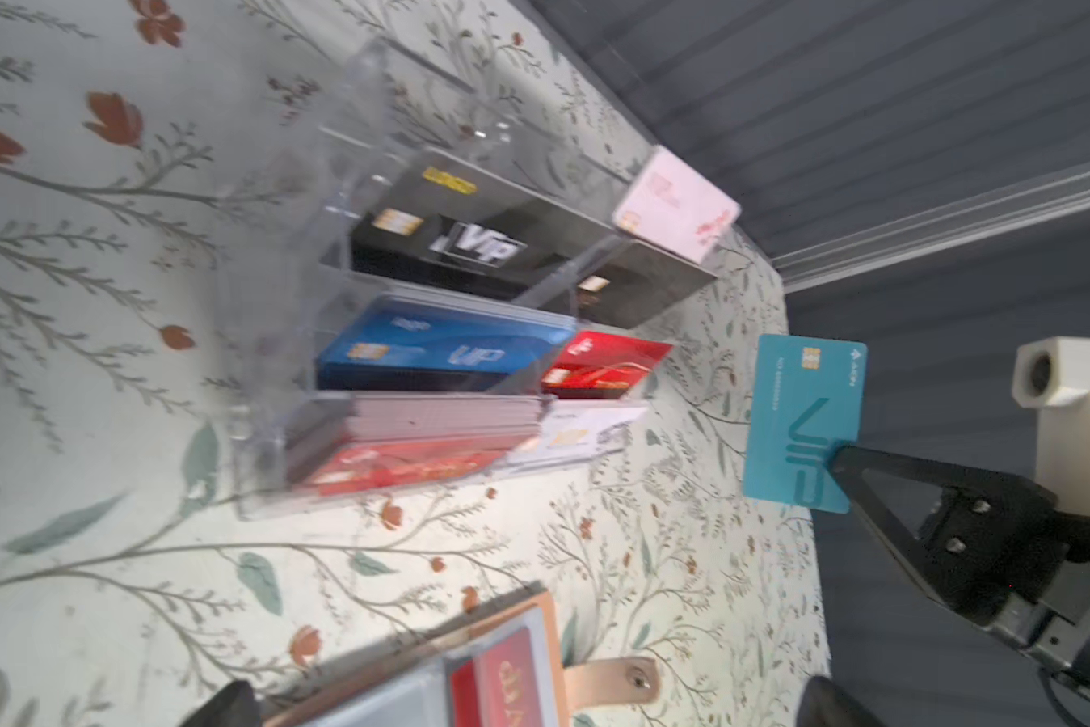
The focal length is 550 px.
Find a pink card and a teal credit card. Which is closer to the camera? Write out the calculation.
Pink card: at (678, 210), depth ~ 23.5 cm
Teal credit card: at (807, 406), depth ~ 29.5 cm
Compare the depths: 23.5 < 29.5
Answer: pink card
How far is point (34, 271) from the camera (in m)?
0.149
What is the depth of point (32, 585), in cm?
13.9
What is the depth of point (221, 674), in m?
0.169
